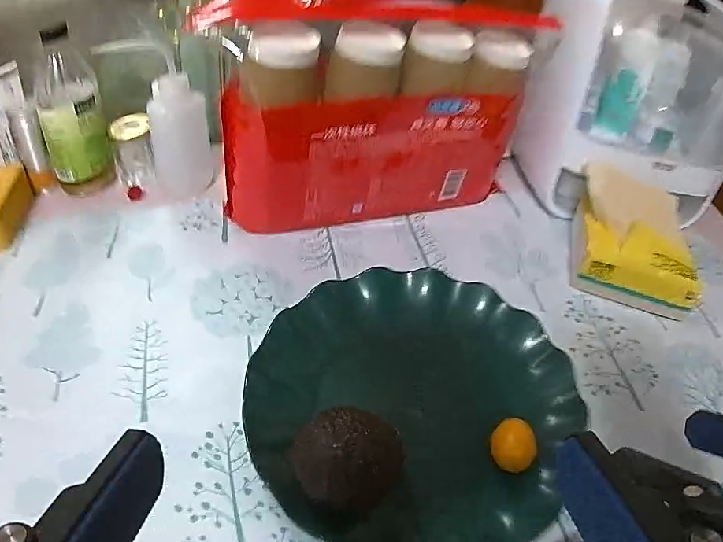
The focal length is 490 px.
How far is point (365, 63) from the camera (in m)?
0.339
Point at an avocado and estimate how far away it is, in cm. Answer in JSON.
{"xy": [346, 468], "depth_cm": 24.9}
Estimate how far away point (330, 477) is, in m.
0.248
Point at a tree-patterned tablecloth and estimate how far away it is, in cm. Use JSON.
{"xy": [42, 318], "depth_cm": 36.2}
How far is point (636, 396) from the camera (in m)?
0.355
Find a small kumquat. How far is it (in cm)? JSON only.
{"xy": [513, 446], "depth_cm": 29.0}
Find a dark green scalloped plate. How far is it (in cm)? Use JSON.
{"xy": [436, 334], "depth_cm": 37.6}
